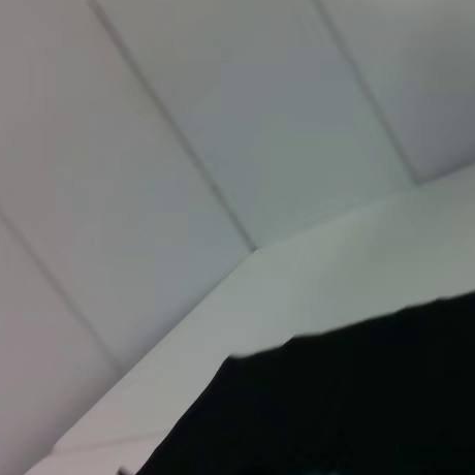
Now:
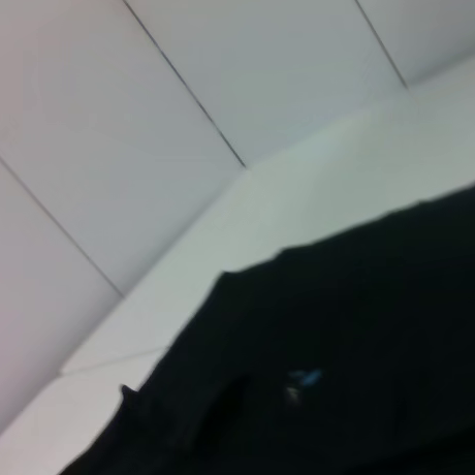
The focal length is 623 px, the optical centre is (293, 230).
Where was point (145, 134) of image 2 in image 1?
[159, 211]
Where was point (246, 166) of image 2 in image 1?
[256, 248]
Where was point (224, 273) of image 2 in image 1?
[229, 358]
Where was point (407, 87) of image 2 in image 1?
[420, 183]
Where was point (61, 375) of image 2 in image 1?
[54, 452]
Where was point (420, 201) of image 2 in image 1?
[438, 298]
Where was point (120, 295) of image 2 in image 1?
[119, 373]
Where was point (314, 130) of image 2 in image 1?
[326, 218]
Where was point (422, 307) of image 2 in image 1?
[442, 411]
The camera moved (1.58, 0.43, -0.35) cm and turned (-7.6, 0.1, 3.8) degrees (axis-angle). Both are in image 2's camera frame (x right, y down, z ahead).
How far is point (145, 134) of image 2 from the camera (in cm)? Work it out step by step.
Same point in image 1: (159, 211)
Lens distortion: small
With the camera's turn undone = (159, 211) rotated by (7.6, -0.1, -3.8) degrees = (153, 137)
Shift in x = 153 − 145 = 8 px, too small to triangulate
Depth by eye ≈ 114.4 cm
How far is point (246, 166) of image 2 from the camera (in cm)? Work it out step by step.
Same point in image 1: (256, 248)
Lens distortion: small
With the camera's turn undone = (256, 248) rotated by (7.6, -0.1, -3.8) degrees = (253, 168)
Shift in x = 253 − 246 = 7 px, too small to triangulate
Depth by eye ≈ 128.9 cm
